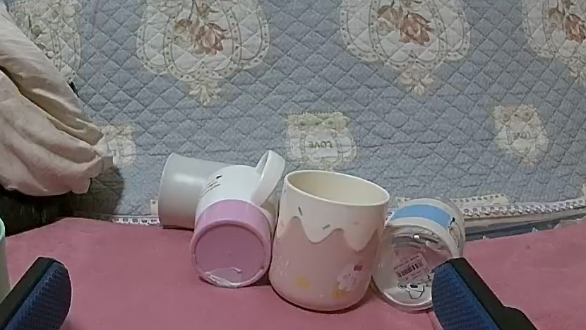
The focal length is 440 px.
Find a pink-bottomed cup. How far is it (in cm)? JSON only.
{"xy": [329, 227], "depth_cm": 29.4}
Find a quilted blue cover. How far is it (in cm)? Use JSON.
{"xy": [501, 90], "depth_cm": 54.6}
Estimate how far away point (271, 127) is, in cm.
57.7
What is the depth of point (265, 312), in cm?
30.5
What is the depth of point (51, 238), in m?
0.395
